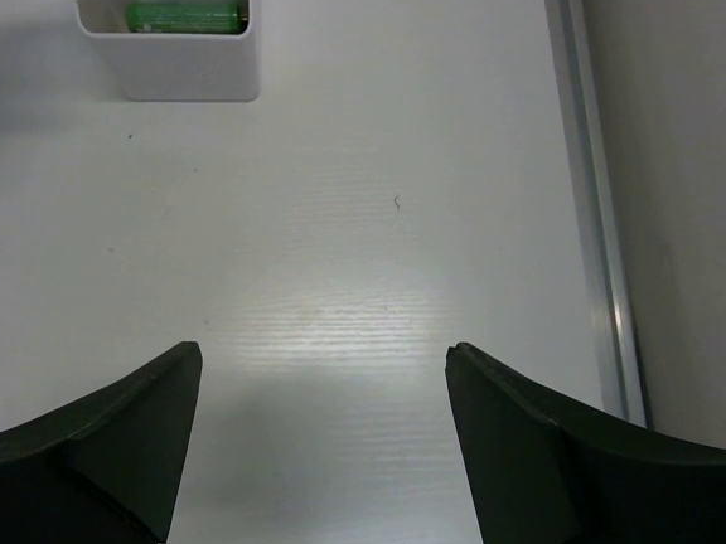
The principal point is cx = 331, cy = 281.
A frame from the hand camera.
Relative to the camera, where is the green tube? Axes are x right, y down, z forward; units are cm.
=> (-9.4, -16.1, 30.0)
